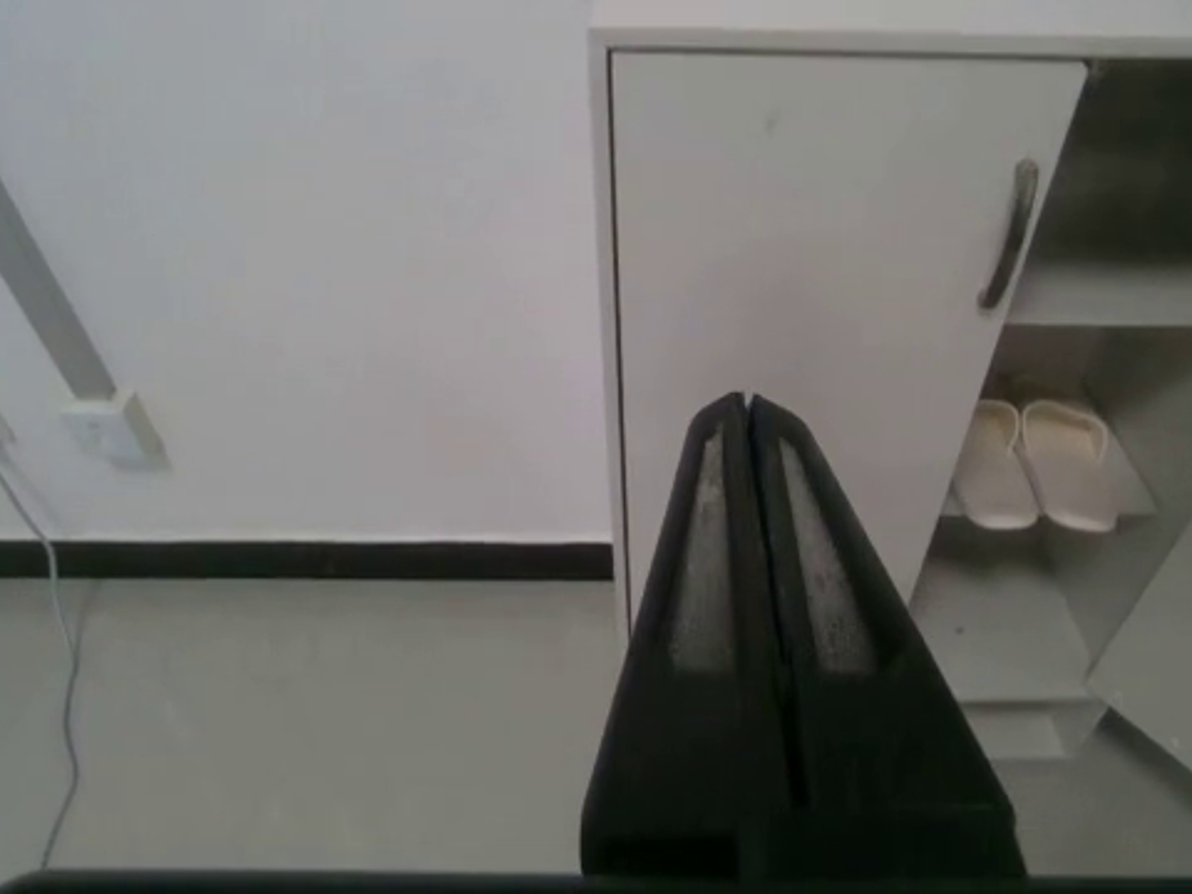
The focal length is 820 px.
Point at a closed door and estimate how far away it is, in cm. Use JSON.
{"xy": [833, 224], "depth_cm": 43.4}
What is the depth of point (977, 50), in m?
0.38
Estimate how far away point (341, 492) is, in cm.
94.1
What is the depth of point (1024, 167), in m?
0.41
